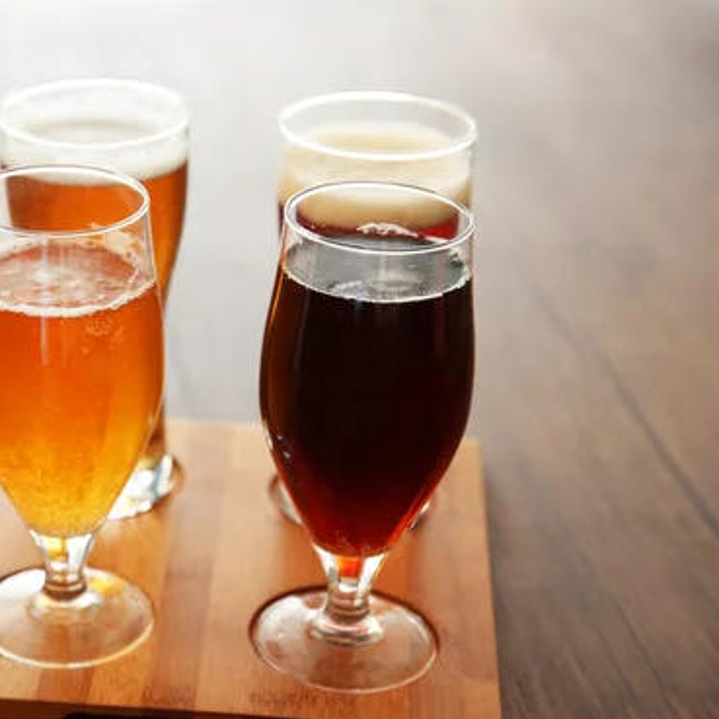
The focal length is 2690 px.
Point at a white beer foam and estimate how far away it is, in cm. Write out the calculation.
Position in the image: (377, 170)
Edges: (281, 172), (470, 176)
Apparent span = √((470 - 281)² + (176 - 172)²) = 189 px
Physical span ≈ 6.9 cm
Depth = focal length · physical span / apparent span = 2690 · 6.9 / 189 = 98.2 cm
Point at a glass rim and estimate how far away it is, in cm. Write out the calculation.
Position in the image: (380, 98)
Edges: (277, 119), (478, 127)
Apparent span = √((478 - 277)² + (127 - 119)²) = 201 px
Physical span ≈ 7.4 cm
Depth = focal length · physical span / apparent span = 2690 · 7.4 / 201 = 99.0 cm
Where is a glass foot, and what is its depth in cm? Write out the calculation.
Position in the image: (340, 657)
Edges: (252, 636), (435, 655)
Apparent span = √((435 - 252)² + (655 - 636)²) = 184 px
Physical span ≈ 6.1 cm
Depth = focal length · physical span / apparent span = 2690 · 6.1 / 184 = 89.2 cm
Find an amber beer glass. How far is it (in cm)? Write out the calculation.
Position in the image: (361, 414)
Edges: (341, 686), (380, 184)
Apparent span = √((380 - 341)² + (686 - 184)²) = 504 px
Physical span ≈ 16.0 cm
Depth = focal length · physical span / apparent span = 2690 · 16.0 / 504 = 85.4 cm
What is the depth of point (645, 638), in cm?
89.5
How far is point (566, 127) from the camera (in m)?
1.321
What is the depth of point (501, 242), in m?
1.188
